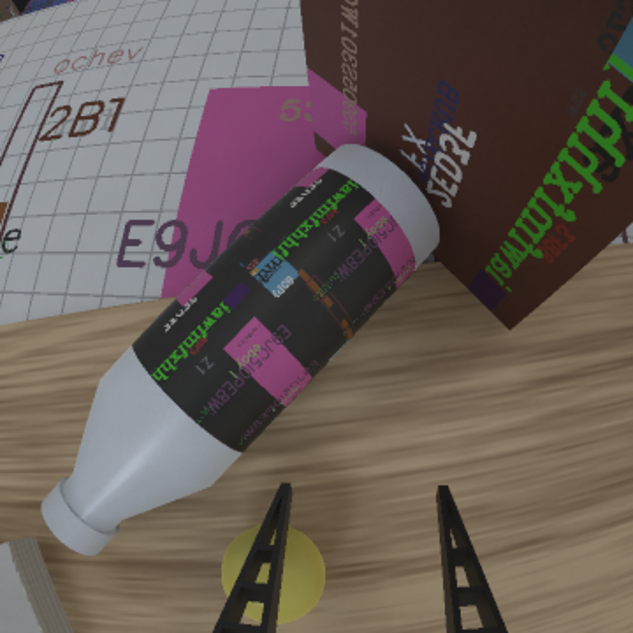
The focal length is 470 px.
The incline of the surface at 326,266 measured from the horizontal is 23 degrees.
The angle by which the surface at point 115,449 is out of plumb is 66 degrees.
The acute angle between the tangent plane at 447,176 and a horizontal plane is 90 degrees.
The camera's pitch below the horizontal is 73 degrees.
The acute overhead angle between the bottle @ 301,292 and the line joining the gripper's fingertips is 49 degrees.
